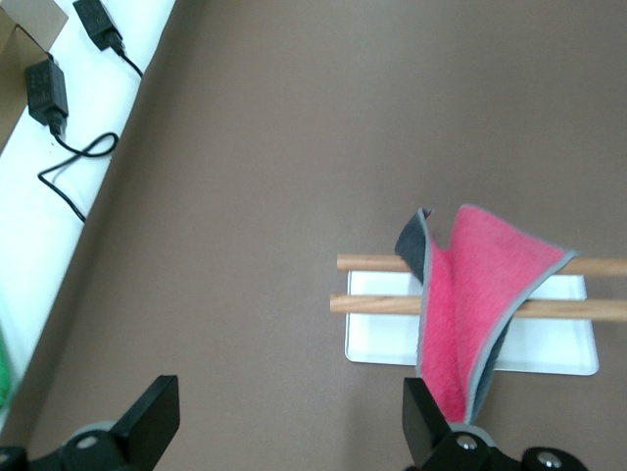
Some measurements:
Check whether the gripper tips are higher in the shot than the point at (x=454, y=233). No.
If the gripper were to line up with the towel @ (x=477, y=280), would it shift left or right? It's right for the towel @ (x=477, y=280).
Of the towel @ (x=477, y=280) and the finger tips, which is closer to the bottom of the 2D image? The finger tips are nearer the bottom of the 2D image than the towel @ (x=477, y=280).
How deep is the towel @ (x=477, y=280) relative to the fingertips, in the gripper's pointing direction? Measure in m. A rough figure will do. About 0.10 meters.
